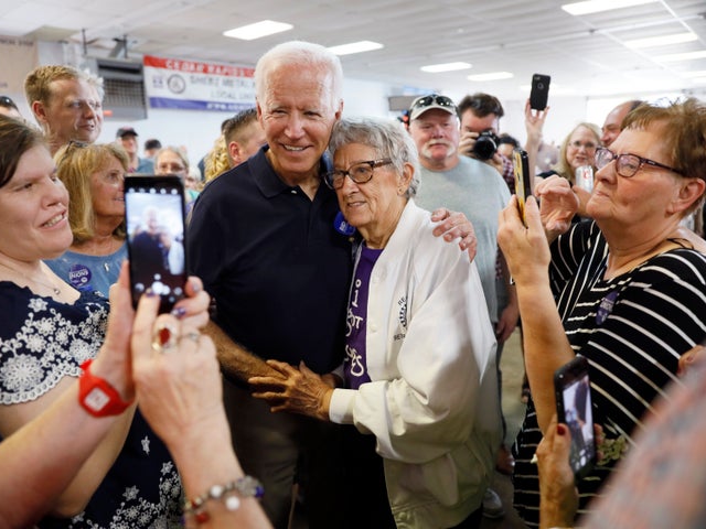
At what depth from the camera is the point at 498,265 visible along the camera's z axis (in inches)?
107

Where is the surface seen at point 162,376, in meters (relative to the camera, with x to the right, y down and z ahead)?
(-0.26, 0.15, 0.63)

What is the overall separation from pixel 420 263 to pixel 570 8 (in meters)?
6.72

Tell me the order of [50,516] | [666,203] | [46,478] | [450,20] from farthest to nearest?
[450,20]
[666,203]
[50,516]
[46,478]

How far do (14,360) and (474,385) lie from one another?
107cm

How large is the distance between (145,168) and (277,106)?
4.89 metres

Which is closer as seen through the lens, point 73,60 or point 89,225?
point 89,225

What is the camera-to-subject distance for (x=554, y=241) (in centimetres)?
156

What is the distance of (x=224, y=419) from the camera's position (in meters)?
0.66

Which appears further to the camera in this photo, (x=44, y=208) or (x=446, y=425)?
(x=446, y=425)

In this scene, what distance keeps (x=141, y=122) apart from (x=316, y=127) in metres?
8.36

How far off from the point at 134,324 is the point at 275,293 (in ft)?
2.66

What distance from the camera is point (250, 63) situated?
9727 mm

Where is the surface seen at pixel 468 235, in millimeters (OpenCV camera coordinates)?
(349, -89, 1426)

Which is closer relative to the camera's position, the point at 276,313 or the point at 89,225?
the point at 276,313

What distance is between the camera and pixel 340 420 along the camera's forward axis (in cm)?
134

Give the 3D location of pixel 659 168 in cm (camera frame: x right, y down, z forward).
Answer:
(71, -22, 109)

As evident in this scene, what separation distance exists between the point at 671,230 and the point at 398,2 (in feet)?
19.4

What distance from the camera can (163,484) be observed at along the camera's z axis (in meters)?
1.10

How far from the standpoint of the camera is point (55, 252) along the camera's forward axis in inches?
41.1

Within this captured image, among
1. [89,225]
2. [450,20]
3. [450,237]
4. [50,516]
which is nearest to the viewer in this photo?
[50,516]

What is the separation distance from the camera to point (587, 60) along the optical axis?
10.3 metres

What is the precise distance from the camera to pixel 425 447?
1308 millimetres
